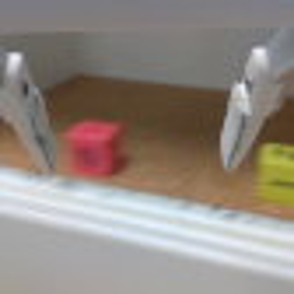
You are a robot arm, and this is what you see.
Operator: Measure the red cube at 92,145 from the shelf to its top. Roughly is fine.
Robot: 39 mm
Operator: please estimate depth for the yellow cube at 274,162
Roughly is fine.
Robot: 309 mm
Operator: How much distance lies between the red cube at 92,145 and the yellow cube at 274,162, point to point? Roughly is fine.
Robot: 164 mm
